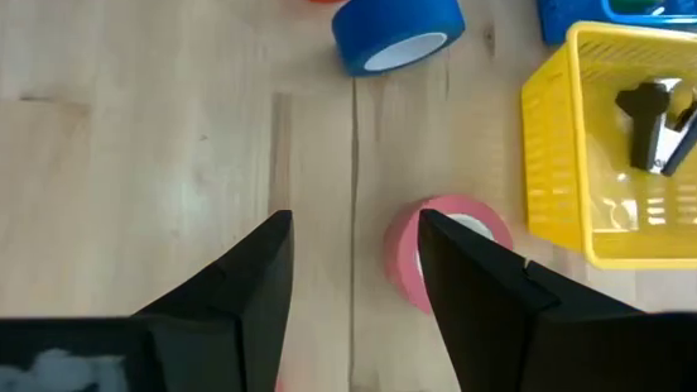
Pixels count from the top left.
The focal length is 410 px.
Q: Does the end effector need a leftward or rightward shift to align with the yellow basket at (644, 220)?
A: Right.
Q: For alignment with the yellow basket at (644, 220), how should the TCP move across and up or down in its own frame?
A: Right: 18.2 centimeters, down: 6.3 centimeters.
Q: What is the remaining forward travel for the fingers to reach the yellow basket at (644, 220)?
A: 12.4 centimeters.
